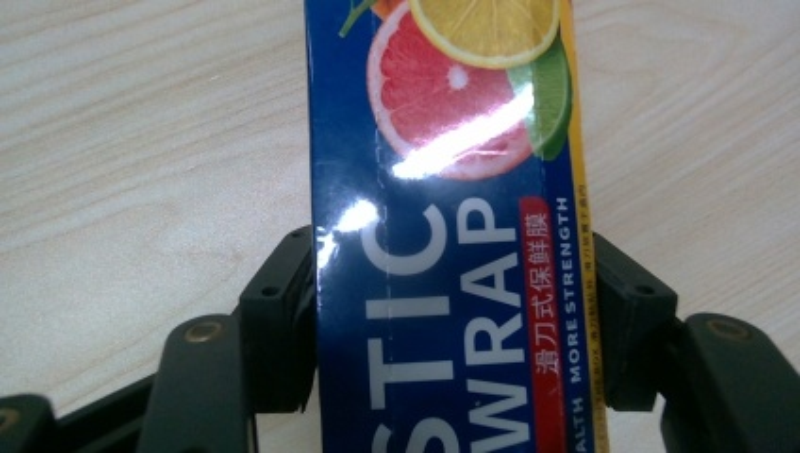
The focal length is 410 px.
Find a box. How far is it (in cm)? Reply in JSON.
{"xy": [459, 335], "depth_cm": 6.1}
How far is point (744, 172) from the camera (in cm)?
13.8
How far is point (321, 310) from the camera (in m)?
0.06
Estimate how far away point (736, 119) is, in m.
0.14
